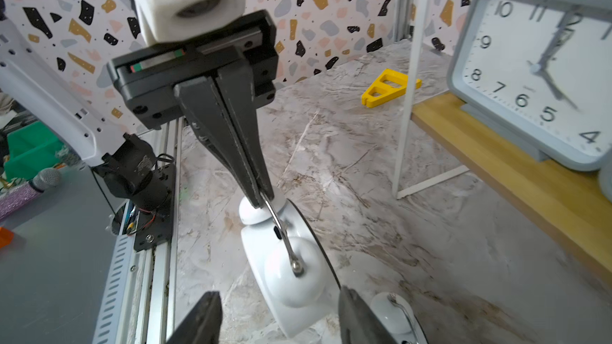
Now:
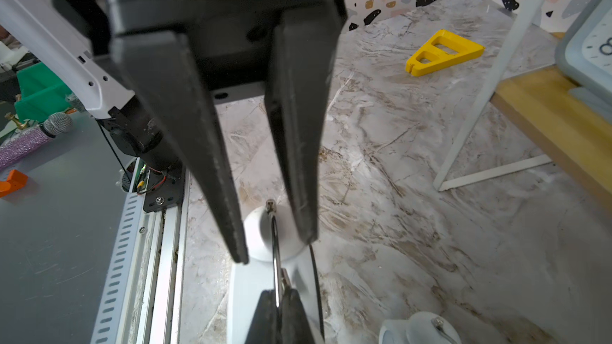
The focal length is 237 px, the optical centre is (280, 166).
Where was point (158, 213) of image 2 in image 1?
[148, 250]
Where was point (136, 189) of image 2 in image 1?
[126, 231]
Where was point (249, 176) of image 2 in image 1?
[233, 206]
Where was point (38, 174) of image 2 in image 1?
[24, 230]
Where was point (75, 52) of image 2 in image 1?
[73, 110]
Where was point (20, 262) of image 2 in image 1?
[4, 319]
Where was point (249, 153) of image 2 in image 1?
[232, 186]
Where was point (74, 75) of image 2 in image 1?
[72, 129]
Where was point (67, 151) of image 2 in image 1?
[56, 204]
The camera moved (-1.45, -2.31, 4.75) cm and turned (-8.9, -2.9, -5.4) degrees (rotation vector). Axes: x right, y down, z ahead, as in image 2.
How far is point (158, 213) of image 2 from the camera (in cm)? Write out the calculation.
Match in image 1: (148, 250)
Lens distortion: small, but non-square pixels can throw off triangulation
Estimated depth ≈ 41.5 cm
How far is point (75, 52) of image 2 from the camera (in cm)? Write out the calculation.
Match in image 1: (73, 110)
Lens distortion: small, but non-square pixels can throw off triangulation
Estimated depth ≈ 28.7 cm
